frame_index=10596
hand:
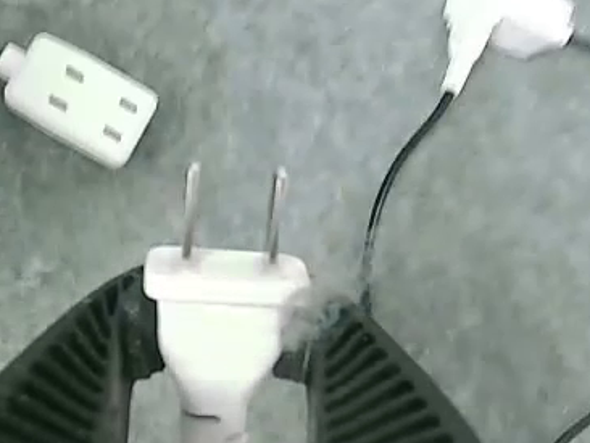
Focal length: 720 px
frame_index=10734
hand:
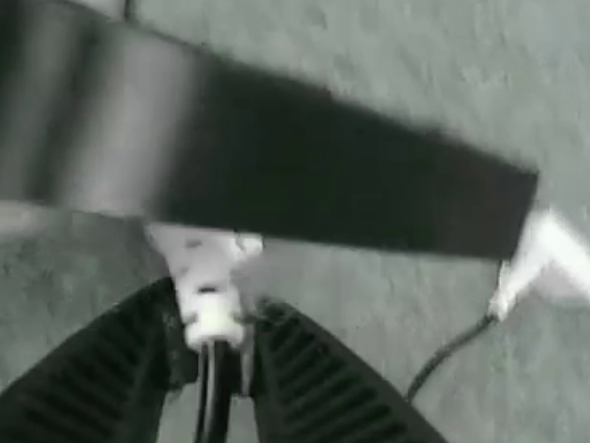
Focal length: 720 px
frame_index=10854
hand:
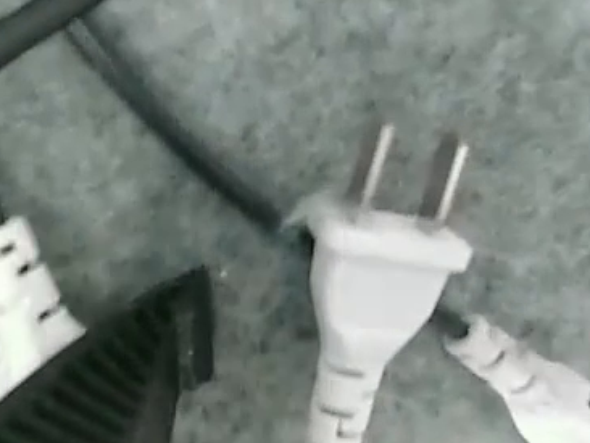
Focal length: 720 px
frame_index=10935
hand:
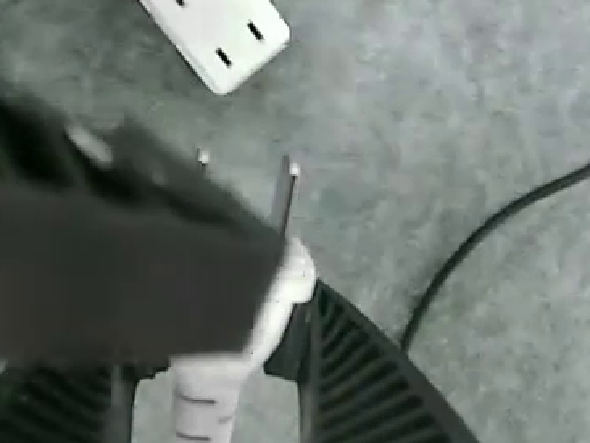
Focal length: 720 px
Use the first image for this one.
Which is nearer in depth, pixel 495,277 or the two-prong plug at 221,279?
The two-prong plug at 221,279 is nearer the lens.
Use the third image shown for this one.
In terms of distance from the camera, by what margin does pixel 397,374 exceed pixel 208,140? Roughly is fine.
Estimated 2 cm.
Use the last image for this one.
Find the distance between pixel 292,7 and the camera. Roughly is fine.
23 cm, roughly.
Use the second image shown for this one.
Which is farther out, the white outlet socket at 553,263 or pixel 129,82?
The white outlet socket at 553,263.
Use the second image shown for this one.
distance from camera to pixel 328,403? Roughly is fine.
Somewhere near 10 cm.
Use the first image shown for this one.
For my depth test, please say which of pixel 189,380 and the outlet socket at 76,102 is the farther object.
The outlet socket at 76,102 is further away.
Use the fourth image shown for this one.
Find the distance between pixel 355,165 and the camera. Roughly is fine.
Estimated at 25 cm.
